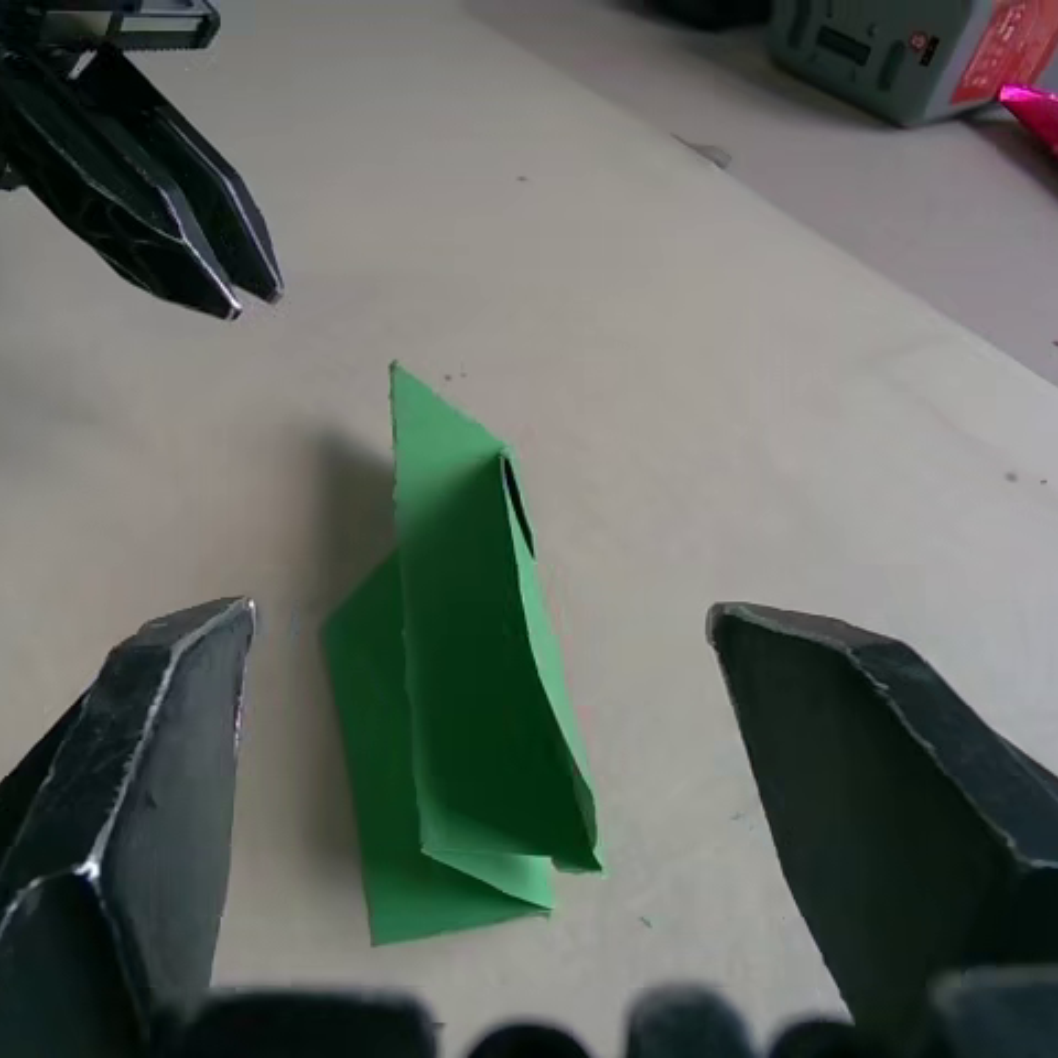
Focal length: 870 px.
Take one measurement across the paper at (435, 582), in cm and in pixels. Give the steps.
Real span ≈ 12.8 cm
Opposite edges: (401, 368), (491, 923)
Apparent span = sqrt((491 - 401)^2 + (923 - 368)^2) = 562 px
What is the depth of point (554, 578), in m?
0.22
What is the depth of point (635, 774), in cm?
18.2
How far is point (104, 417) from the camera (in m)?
0.25
